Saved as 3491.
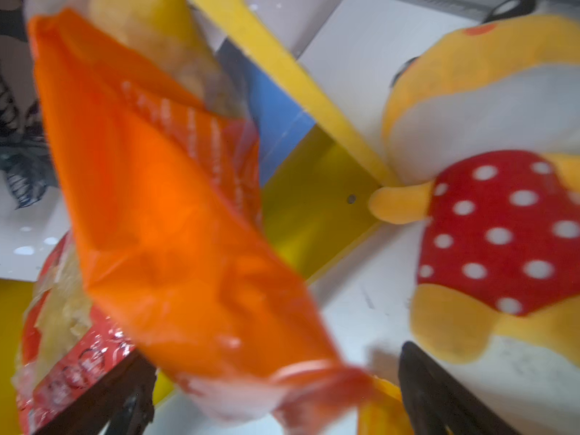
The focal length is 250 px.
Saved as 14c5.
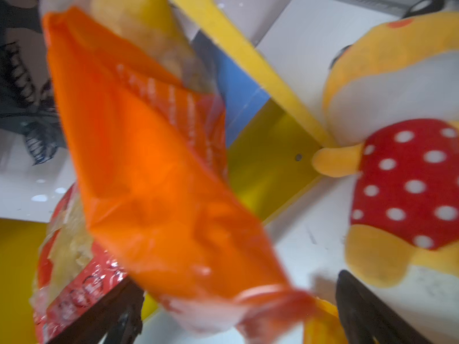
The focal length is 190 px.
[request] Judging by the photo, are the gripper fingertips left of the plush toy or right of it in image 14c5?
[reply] left
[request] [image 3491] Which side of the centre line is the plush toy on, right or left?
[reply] right
